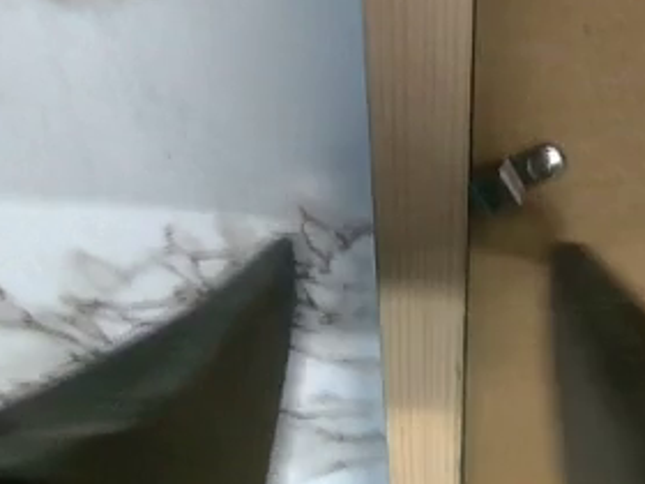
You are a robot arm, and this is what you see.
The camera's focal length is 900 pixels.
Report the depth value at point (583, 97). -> around 13.6 centimeters
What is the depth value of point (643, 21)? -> around 12.6 centimeters
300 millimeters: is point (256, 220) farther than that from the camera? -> no
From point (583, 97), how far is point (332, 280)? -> around 6.2 centimeters
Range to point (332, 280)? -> around 17.5 centimeters
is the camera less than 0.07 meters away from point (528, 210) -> no
